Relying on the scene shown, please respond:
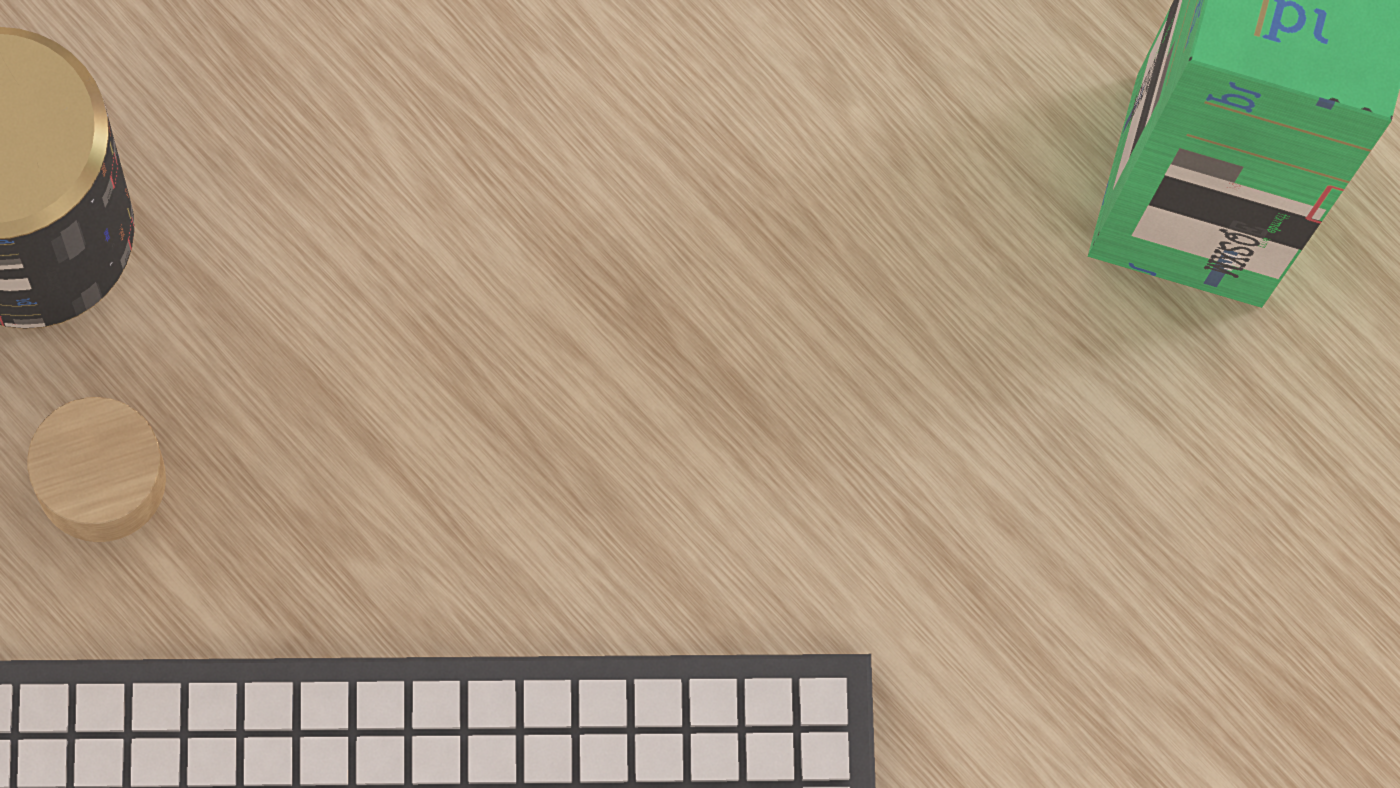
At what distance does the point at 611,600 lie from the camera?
1.308 meters

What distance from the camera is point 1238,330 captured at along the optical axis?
1349 mm

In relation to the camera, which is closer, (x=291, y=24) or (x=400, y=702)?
(x=400, y=702)

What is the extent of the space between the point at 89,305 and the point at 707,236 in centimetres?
22.1

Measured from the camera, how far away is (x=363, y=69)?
53.39 inches

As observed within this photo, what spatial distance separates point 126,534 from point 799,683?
0.240 meters

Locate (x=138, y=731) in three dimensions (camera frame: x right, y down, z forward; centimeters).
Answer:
(-19.1, 11.5, 127.1)

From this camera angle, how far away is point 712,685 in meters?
1.284

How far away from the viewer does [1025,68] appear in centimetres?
137.2

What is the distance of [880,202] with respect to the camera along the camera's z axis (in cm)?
135.4

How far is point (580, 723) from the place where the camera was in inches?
50.32

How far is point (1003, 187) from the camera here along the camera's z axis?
1358 millimetres

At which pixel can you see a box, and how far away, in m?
(1246,137), 1.206 m

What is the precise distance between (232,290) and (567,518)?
145 mm

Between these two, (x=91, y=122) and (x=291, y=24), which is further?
(x=291, y=24)

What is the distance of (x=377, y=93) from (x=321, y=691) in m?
0.225

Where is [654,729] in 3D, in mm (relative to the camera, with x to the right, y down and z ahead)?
(-16, 115, 1282)
